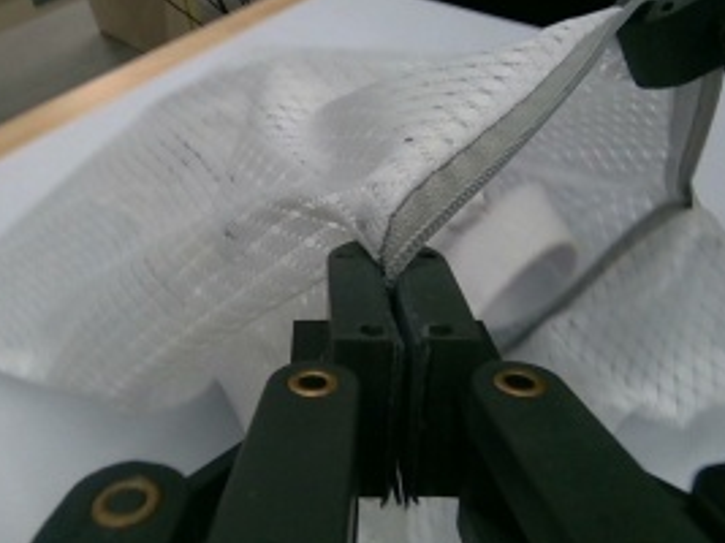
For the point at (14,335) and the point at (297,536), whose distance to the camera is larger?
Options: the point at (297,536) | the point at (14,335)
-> the point at (14,335)
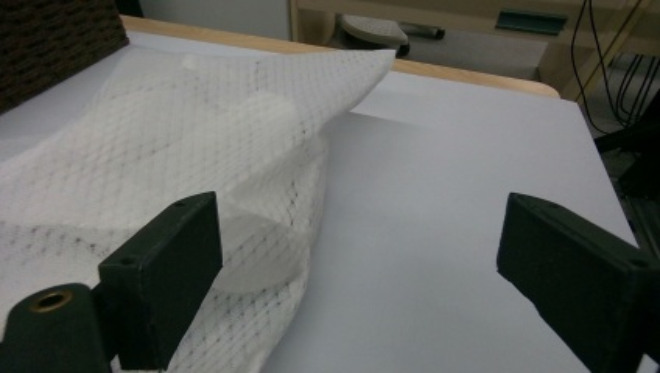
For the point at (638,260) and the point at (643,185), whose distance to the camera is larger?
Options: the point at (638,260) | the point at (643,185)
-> the point at (643,185)
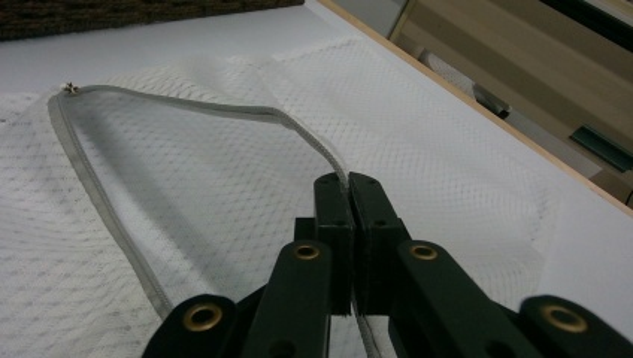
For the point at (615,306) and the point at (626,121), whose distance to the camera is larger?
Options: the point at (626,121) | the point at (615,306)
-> the point at (626,121)
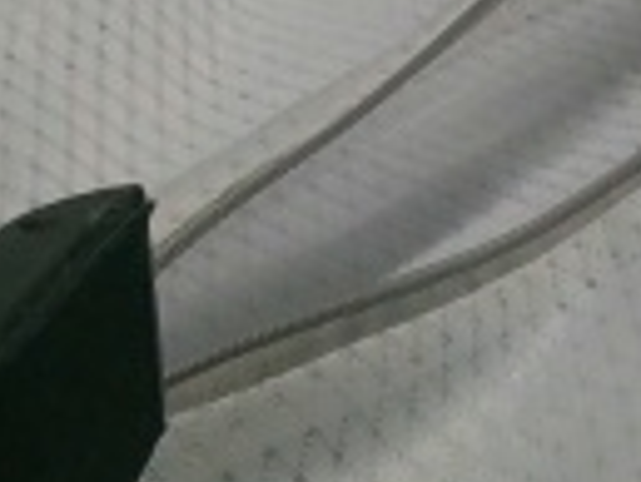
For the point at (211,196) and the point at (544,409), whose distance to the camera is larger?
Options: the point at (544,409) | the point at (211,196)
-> the point at (211,196)
